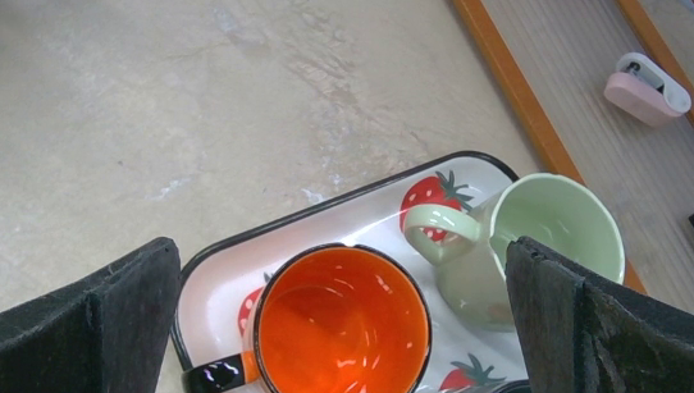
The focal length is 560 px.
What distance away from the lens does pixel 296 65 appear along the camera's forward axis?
0.411 metres

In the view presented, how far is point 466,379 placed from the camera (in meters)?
0.367

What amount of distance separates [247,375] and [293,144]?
0.575 feet

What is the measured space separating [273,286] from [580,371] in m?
0.191

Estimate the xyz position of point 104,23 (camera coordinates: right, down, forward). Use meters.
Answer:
(-0.167, -0.119, 0.380)

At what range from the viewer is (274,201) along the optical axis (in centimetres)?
37.2

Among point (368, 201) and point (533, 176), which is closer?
point (533, 176)

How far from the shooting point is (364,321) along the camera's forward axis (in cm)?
33.0

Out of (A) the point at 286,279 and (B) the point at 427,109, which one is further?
(B) the point at 427,109

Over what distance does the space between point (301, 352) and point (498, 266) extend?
127mm

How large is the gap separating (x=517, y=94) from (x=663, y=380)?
0.379 metres

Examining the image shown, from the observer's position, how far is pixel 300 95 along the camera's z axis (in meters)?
0.404

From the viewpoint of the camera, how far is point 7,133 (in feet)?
1.112

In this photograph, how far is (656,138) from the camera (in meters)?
0.476

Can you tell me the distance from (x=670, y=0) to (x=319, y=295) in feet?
1.566

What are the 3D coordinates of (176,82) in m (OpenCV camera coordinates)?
(-0.117, -0.078, 0.380)

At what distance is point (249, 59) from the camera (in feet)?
1.319

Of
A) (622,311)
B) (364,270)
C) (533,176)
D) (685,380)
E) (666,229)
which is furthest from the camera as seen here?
(666,229)

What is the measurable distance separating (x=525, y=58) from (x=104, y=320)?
438 mm

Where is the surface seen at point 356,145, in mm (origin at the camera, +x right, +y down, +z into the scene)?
(7, -37, 403)

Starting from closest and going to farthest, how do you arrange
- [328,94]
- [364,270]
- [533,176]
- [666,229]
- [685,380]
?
[685,380], [364,270], [533,176], [328,94], [666,229]

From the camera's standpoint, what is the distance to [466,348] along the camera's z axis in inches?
14.73

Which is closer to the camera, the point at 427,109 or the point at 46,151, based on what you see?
the point at 46,151
